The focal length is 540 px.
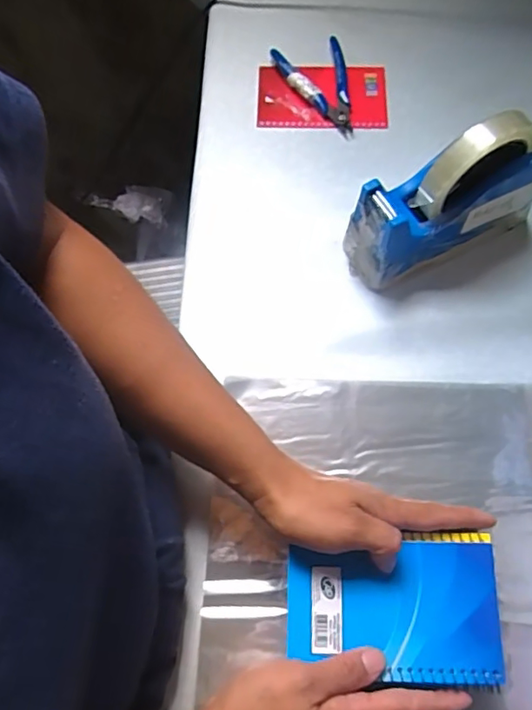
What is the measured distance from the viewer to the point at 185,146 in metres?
1.040

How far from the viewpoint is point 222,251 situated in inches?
20.38

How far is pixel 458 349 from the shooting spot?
0.446 metres

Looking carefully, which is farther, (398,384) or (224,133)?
(224,133)

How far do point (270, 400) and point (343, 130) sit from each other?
283 millimetres

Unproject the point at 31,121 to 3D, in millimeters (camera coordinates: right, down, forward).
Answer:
(-122, -123, 298)

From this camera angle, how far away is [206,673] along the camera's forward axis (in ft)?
1.231

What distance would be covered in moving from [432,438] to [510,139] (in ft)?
0.751

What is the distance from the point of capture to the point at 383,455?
42.1cm

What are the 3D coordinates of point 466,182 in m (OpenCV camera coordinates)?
(0.158, -0.134, 0.416)

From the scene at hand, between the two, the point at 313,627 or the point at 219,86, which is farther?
the point at 219,86

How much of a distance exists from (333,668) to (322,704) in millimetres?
19

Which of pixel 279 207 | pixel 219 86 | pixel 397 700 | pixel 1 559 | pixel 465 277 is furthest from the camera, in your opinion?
pixel 219 86

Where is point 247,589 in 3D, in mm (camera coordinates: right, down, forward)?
(-12, 171, 393)

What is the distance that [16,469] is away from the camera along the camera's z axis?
7.72 inches

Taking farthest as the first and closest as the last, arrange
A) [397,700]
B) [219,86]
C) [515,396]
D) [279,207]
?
1. [219,86]
2. [279,207]
3. [515,396]
4. [397,700]

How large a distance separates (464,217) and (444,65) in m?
0.219

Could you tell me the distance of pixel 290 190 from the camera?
524mm

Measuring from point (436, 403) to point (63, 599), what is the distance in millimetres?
307

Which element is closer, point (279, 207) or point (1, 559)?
point (1, 559)

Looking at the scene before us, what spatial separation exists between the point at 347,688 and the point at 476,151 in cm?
36.3

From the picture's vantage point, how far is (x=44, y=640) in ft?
0.676

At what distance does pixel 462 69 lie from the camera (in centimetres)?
54.2
